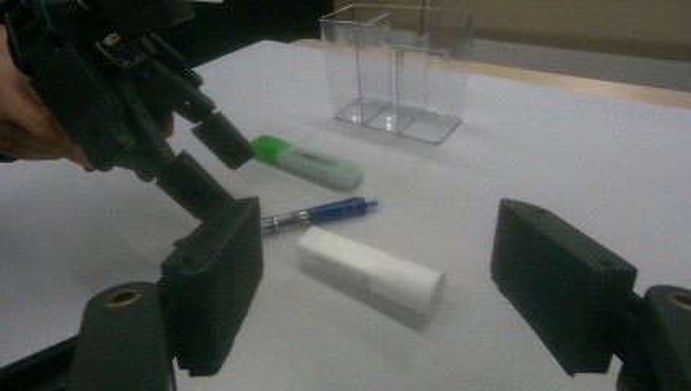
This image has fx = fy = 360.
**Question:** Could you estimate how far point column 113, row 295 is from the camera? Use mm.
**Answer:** ~63 millimeters

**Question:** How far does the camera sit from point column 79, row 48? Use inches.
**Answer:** ~6.3 inches

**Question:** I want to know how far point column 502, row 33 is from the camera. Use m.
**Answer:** ~1.523 meters

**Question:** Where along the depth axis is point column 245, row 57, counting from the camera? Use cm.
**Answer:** ~58.5 centimeters

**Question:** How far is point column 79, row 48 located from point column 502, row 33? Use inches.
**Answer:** ~67.1 inches

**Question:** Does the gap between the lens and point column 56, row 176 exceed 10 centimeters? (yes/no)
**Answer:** yes

